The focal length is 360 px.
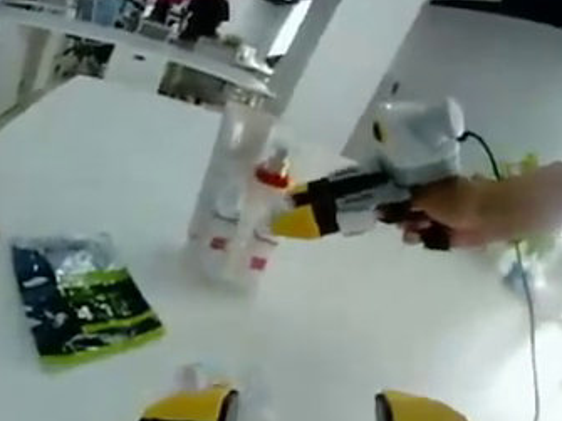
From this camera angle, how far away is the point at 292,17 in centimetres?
496.5

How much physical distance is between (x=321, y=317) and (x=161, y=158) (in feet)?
1.335

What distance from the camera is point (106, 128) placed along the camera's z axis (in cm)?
63.9

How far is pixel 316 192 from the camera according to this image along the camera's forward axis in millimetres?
349

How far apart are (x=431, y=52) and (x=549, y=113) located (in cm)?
146.9

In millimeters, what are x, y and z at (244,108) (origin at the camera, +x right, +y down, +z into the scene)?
(-37, -101, 339)

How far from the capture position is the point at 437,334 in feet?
1.558

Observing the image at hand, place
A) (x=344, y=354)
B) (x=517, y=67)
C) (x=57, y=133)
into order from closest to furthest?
(x=344, y=354)
(x=57, y=133)
(x=517, y=67)

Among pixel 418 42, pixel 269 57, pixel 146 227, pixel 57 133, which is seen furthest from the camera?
pixel 269 57

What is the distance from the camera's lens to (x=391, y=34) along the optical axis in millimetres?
2623

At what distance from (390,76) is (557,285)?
10.728 ft

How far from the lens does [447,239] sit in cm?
32.8

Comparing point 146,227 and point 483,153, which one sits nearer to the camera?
point 146,227

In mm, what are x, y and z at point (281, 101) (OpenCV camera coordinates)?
(-9, -902, 2849)

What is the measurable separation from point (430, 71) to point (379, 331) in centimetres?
335.6

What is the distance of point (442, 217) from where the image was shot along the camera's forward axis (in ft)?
1.000

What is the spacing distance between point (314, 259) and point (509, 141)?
8.319 ft

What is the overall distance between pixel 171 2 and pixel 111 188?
4.633 m

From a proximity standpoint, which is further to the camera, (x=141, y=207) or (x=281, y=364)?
(x=141, y=207)

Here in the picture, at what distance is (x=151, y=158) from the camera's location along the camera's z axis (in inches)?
23.84

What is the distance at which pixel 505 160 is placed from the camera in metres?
2.304

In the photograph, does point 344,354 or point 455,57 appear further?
point 455,57

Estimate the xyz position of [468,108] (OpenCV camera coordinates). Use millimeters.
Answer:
(1592, -908, 2663)
